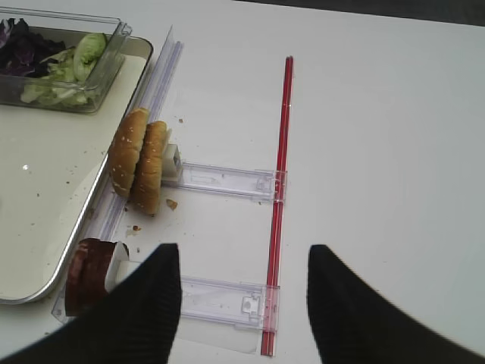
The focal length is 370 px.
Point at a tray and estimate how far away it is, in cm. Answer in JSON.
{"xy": [45, 287], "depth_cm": 31.3}
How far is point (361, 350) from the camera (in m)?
0.07
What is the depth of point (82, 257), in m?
0.29
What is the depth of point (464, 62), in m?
0.55
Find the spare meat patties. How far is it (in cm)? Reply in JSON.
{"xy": [87, 274], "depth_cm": 28.2}
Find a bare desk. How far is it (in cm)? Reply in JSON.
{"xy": [379, 152], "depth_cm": 43.9}
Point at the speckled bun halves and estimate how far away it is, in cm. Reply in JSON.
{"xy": [143, 160], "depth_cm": 32.5}
